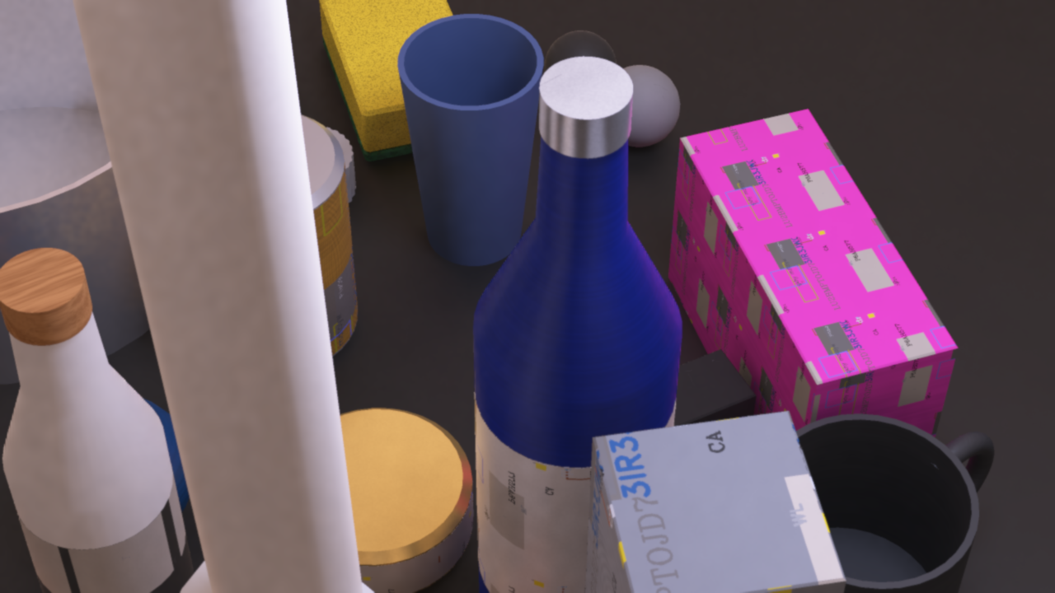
> Give me the range from the camera to the mug at (897, 500).
853 millimeters
> depth from camera for the point at (559, 583)
774 millimeters
> Does the camera see the cup at (471, 141) at a greater distance than the bottle at (567, 340)? Return a boolean.
True
